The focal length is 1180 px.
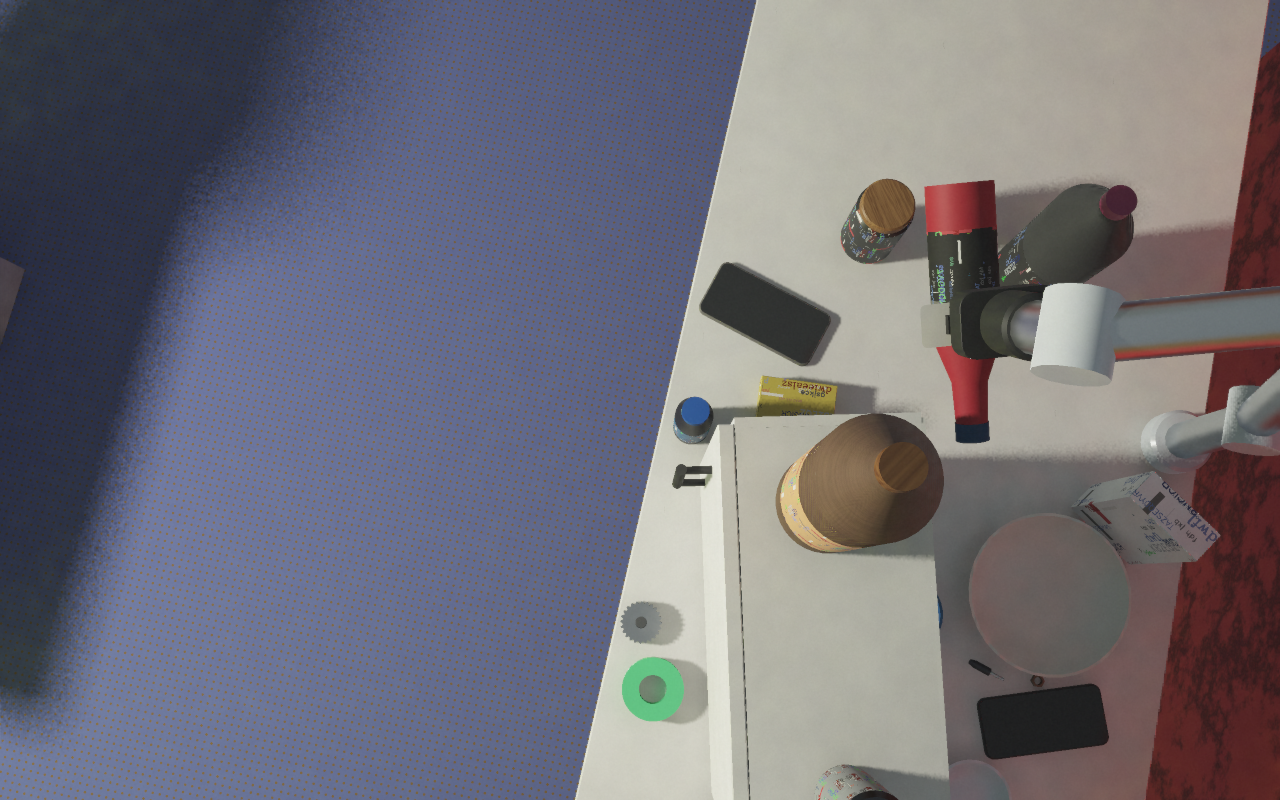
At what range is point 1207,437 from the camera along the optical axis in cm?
125.6

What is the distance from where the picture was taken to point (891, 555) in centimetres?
101.3

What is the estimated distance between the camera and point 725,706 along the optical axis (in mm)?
1038

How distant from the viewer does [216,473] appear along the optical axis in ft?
7.501

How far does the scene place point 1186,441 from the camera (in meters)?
1.304

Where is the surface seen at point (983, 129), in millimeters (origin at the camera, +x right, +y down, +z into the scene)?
(423, -333, 1450)

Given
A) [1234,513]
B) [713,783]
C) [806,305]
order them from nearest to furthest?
[713,783]
[806,305]
[1234,513]

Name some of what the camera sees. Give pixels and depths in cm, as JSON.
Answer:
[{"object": "bowl", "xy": [1050, 595], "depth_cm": 135.8}, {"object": "jar", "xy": [878, 221], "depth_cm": 129.5}]

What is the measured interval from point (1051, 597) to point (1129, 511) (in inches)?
6.56

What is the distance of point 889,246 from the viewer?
1.353 meters

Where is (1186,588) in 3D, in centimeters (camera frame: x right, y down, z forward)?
(75.1, 25.9, 161.7)

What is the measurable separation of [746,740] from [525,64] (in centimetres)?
175.6

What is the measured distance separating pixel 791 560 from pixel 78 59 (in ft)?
6.834

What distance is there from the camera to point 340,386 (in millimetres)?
2312

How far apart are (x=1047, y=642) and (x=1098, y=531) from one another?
14.2cm

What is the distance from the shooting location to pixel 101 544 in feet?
7.434

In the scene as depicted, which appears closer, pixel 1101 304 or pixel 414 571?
pixel 1101 304

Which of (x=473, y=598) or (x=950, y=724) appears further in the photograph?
(x=473, y=598)
